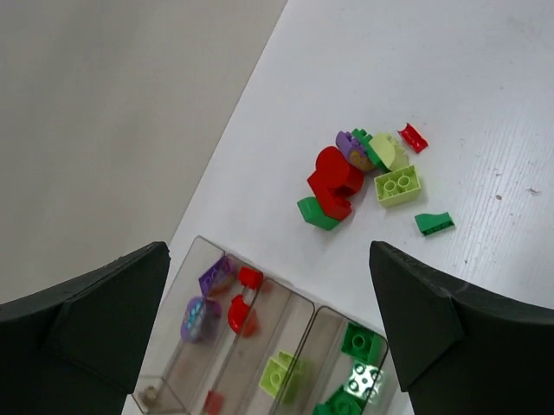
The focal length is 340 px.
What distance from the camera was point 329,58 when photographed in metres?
0.557

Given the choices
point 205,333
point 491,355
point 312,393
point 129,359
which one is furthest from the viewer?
point 205,333

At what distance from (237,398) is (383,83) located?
1.498ft

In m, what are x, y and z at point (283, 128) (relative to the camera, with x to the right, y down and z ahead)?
(0.007, -0.139, 0.561)

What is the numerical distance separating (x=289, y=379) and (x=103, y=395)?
0.846 feet

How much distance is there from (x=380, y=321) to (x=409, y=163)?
18.4 centimetres

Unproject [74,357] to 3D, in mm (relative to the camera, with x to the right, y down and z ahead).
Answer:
(-52, 37, 85)

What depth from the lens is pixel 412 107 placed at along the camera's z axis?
424 mm

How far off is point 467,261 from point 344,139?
7.19 inches

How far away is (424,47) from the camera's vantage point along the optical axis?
1.469 ft

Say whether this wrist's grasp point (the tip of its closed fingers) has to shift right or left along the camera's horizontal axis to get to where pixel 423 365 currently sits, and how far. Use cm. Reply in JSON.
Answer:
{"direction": "right", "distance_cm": 4.6}

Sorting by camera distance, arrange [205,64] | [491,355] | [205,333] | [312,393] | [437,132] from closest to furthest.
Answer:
[491,355] < [312,393] < [437,132] < [205,333] < [205,64]

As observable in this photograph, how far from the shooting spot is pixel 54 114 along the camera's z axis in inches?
18.00

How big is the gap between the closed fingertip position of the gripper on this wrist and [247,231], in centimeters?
37.5

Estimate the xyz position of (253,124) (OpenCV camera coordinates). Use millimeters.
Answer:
(-48, -160, 616)

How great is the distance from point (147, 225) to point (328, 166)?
0.347m

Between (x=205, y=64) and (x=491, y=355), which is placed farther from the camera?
(x=205, y=64)

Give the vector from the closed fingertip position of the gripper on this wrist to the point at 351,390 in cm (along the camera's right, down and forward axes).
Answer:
(7.2, 15.0, 16.3)

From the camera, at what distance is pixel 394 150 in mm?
378

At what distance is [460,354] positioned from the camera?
0.075m

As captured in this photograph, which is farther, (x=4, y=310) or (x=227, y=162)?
(x=227, y=162)

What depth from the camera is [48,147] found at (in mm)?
459

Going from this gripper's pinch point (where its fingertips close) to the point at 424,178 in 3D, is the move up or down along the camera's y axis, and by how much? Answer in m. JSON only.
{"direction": "up", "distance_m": 0.054}

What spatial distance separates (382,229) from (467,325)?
1.068 ft

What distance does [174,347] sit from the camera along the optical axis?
20.39 inches

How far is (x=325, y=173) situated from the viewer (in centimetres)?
41.9

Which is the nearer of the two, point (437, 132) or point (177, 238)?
point (437, 132)
